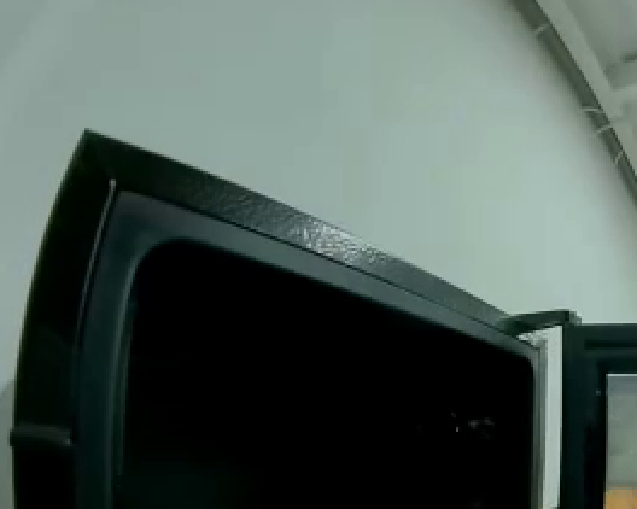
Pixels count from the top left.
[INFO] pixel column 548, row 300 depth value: 41.2 inches.
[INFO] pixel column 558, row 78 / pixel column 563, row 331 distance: 74.9 inches.
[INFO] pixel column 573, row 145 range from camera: 59.5 inches.
